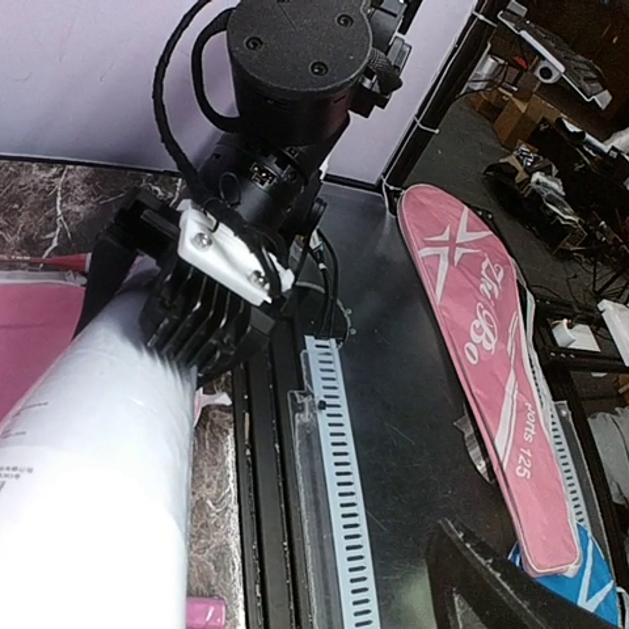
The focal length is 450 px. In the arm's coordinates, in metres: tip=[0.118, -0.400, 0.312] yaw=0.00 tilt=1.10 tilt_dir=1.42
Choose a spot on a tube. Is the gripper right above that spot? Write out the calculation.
Tube: pixel (68, 498)
Spot straight below the gripper: (159, 595)
Gap right in the image ≈ -0.043 m
Gap up in the image ≈ 0.006 m
Image right, in the arm's axes = (cos(yaw), sin(yaw)) = (cos(0.00), sin(0.00)) = (1.000, 0.000)
Image up, in the arm's axes = (-sin(yaw), cos(yaw)) = (0.000, 1.000)
Move = gap right × image right + gap up × image up = -0.043 × (1.000, 0.000) + 0.006 × (0.000, 1.000) = (-0.043, 0.006) m
Target = tip + move = (0.118, -0.400) + (-0.043, 0.006) = (0.075, -0.394) m
Distance to move = √((-0.043)² + 0.006²) = 0.043 m
Lined up (within 0.02 m)? 0.043 ≥ 0.02, so no
